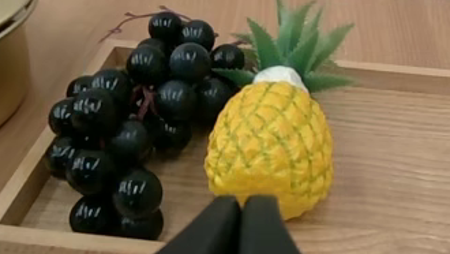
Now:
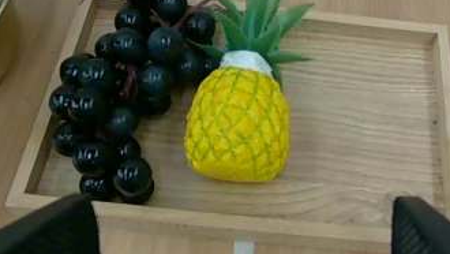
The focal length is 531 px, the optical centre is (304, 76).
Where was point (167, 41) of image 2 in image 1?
[191, 56]
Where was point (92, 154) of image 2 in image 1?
[90, 164]
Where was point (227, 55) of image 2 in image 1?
[258, 76]
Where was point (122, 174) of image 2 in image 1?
[125, 188]
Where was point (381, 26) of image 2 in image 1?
[425, 75]
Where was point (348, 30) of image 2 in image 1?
[389, 82]
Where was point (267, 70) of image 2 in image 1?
[304, 89]
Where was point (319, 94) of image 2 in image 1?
[363, 142]
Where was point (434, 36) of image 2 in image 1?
out of view
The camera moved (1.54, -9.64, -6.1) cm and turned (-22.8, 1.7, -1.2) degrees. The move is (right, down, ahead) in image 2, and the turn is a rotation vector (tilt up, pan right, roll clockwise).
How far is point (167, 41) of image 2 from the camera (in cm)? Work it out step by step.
In image 1: (191, 56)
Lens distortion: small
With the camera's turn undone = (191, 56) rotated by (22.8, -1.7, 1.2) degrees = (164, -175)
Parallax in y = -175 - 41 = -216 px
Pixels from centre = -175 - 76 = -251 px
Depth = (focal length × move down - pixels from centre × move ahead) / parallax = (531 × (-9.64) - (-251) × (-6.1)) / (-216) = (-5118.84 - 1531.1) / (-216) = -6649.94 / (-216) = 30.8 cm
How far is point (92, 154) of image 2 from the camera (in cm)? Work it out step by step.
In image 1: (90, 164)
Lens distortion: small
With the camera's turn undone = (90, 164) rotated by (22.8, -1.7, 1.2) degrees = (68, -56)
Parallax in y = -56 - 154 = -210 px
Pixels from centre = -56 - 76 = -132 px
Depth = (focal length × move down - pixels from centre × move ahead) / parallax = (531 × (-9.64) - (-132) × (-6.1)) / (-210) = (-5118.84 - 805.2) / (-210) = -5924.04 / (-210) = 28.2 cm
